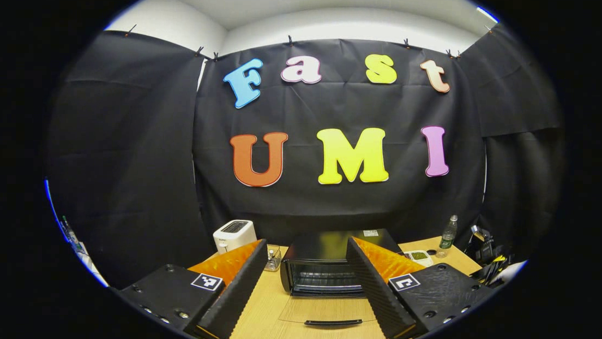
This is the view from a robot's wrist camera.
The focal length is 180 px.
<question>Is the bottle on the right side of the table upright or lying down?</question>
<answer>The bottle is standing upright.</answer>
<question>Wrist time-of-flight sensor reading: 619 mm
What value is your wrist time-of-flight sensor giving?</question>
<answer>619 mm</answer>
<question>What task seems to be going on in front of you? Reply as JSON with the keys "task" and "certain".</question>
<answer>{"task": "possibly getting ready to handle something at the black oven on the table", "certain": false}</answer>
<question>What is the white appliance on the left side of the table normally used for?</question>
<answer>Toasting bread.</answer>
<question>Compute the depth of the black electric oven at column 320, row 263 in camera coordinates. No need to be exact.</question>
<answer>0.36 m.</answer>
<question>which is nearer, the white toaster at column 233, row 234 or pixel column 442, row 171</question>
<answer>The white toaster at column 233, row 234.</answer>
